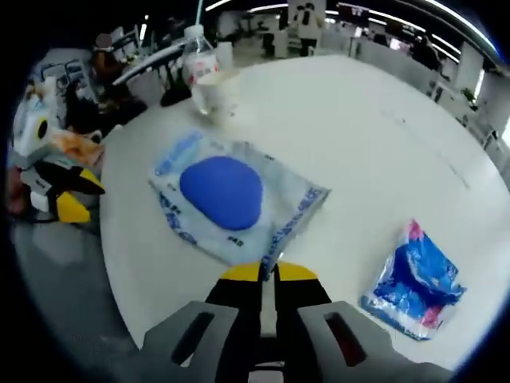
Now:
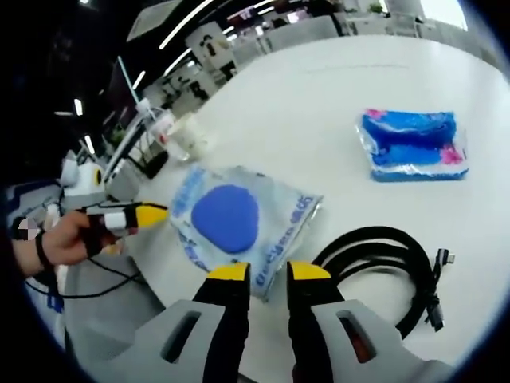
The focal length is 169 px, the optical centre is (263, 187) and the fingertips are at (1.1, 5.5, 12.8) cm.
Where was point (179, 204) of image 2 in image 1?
[165, 164]
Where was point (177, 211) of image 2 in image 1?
[161, 170]
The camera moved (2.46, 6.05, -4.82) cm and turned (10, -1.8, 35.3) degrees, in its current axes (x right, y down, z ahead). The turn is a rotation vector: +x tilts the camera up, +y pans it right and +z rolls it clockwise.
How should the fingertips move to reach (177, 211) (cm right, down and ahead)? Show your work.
Same point in image 1: (161, 170)
Lens distortion: too large to triangulate
Depth by eye ≈ 23.2 cm
Right of the camera ≈ -13.1 cm
Down from the camera ≈ 3.6 cm
Offset = (right, down, depth) − fingertips = (-13.1, 3.6, 23.2) − (1.1, 5.5, 12.8) = (-14.2, -1.9, 10.4) cm
Would closing now pinch that exact spot? no
